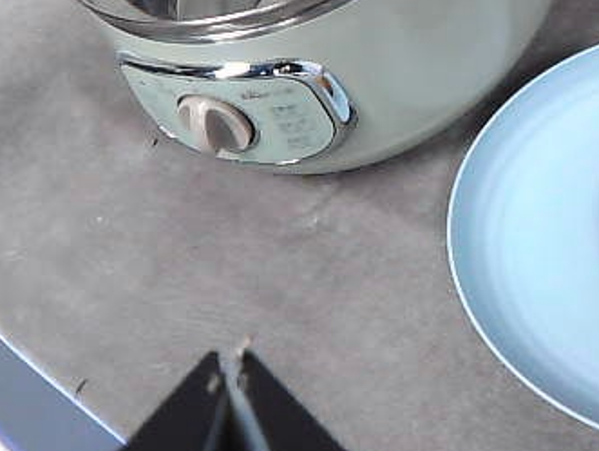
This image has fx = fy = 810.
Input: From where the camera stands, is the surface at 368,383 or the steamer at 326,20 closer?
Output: The nearer one is the steamer at 326,20.
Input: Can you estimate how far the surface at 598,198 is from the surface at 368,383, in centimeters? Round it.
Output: They're about 14 centimeters apart.
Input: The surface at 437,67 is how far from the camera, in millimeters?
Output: 381 millimeters.
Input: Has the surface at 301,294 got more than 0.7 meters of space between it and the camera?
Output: no
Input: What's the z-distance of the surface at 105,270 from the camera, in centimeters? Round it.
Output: About 48 centimeters from the camera.
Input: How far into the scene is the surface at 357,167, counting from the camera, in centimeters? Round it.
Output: I'd estimate 43 centimeters.
